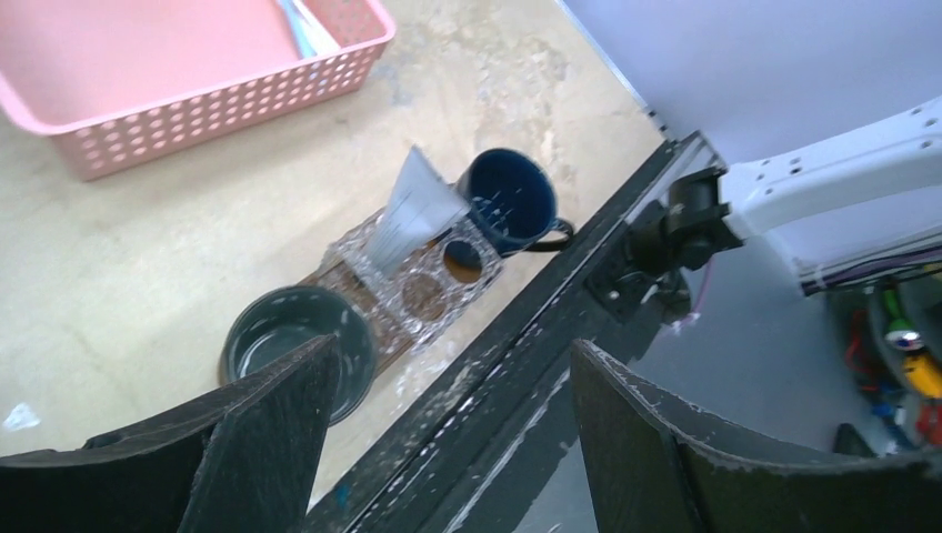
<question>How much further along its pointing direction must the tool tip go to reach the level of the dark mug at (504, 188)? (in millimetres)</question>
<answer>286mm</answer>
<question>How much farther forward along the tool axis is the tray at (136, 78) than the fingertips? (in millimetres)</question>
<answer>312mm</answer>
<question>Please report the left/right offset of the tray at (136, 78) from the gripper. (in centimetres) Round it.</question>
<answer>left 29cm</answer>
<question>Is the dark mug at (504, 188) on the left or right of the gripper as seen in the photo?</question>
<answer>right</answer>
